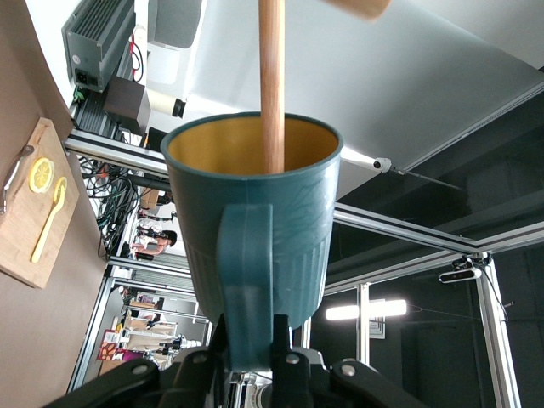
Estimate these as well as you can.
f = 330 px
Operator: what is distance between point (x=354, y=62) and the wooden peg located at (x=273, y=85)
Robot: 117.7 inches
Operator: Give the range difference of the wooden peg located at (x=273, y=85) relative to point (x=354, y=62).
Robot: -104.7 inches
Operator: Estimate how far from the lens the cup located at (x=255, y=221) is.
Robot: 4.3 inches
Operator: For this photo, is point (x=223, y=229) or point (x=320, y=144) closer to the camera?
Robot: point (x=223, y=229)
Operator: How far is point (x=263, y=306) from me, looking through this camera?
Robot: 4.4 inches
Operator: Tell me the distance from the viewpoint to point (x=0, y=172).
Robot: 18.1 inches
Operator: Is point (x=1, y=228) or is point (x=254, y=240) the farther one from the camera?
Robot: point (x=1, y=228)
